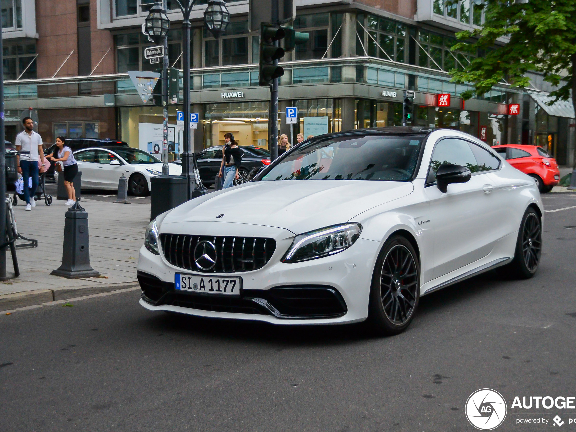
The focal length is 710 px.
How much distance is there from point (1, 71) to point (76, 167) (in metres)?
10.4

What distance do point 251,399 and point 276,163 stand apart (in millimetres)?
3185

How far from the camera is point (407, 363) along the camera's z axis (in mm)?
4400

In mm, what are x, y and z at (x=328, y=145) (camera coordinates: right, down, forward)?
(372, -641, 6462)

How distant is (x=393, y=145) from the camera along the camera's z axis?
6.07 m

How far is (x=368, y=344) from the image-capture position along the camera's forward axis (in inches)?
191

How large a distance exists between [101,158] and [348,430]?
1973 centimetres

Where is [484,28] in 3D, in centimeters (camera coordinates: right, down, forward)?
(747, -714, 2698)

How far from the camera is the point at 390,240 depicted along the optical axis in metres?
4.97

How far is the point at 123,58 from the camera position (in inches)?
1557

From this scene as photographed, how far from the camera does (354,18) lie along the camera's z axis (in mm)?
31974

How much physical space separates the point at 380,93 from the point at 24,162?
2114cm

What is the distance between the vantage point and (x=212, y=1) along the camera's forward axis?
18456mm

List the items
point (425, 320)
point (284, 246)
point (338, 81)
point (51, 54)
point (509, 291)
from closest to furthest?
1. point (284, 246)
2. point (425, 320)
3. point (509, 291)
4. point (338, 81)
5. point (51, 54)

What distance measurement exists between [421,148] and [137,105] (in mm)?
34643

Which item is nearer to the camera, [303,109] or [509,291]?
[509,291]

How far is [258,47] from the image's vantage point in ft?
119

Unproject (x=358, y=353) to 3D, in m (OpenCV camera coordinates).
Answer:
(0.47, 0.90, 4.66)

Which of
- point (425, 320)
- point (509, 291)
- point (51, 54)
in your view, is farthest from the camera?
point (51, 54)

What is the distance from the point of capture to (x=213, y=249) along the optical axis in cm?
479

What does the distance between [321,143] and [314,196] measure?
5.02 ft

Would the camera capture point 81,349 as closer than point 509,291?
Yes

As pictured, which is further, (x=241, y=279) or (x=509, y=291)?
(x=509, y=291)
